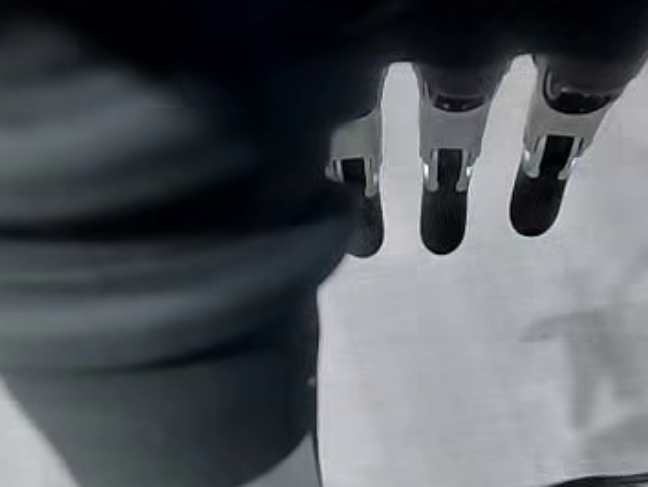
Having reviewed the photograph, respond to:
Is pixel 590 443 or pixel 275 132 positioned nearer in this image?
pixel 275 132

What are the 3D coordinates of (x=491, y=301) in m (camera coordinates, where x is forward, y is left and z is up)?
(0.487, -0.151, -0.051)

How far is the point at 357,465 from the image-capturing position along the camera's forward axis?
50.3 centimetres

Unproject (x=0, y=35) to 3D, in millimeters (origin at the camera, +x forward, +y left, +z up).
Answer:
(44, 22, 14)

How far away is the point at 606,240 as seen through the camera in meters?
0.455

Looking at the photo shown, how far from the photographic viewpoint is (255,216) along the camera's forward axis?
0.054m

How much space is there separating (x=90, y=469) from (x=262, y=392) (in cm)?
2.0

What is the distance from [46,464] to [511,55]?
79.5cm

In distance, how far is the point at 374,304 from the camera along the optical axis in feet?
1.775

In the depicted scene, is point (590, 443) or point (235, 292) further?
point (590, 443)

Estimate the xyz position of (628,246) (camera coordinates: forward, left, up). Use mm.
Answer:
(445, -257, 0)

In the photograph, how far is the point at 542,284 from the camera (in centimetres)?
47.0

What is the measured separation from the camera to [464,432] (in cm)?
46.5

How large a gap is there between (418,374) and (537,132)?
41.1 centimetres

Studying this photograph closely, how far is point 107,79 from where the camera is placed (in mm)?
46

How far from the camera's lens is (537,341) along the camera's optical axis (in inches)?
18.04

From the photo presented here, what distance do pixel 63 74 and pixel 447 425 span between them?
0.481m

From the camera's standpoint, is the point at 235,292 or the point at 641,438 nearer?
the point at 235,292

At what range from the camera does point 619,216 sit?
1.495 ft

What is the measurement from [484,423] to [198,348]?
45.6 centimetres
